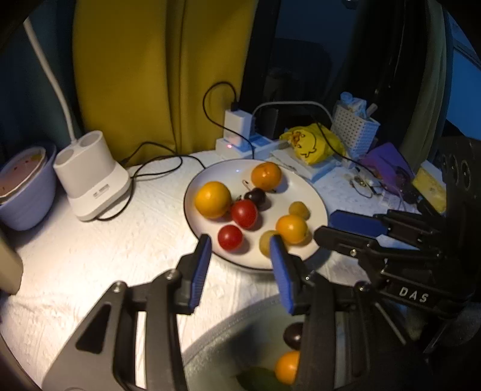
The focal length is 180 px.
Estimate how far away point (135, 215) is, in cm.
20.8
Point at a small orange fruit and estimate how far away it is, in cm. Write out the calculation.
Position in the image: (266, 175)
Endpoints: (254, 185), (279, 167)
Apparent size = √((279 - 254)² + (185 - 167)²) = 31 px
Real size ≈ 4.2 cm
Distance = focal length × real size / apparent size = 180 × 4.2 / 31 = 24.4 cm
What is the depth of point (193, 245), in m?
0.193
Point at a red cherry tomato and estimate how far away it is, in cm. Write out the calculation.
Position in the image: (229, 236)
Endpoints: (222, 227), (237, 247)
Apparent size = √((237 - 222)² + (247 - 227)²) = 25 px
Real size ≈ 2.5 cm
Distance = focal length × real size / apparent size = 180 × 2.5 / 25 = 18.0 cm
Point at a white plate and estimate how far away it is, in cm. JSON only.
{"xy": [229, 173], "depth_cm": 26.5}
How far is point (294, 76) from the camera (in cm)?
42.4
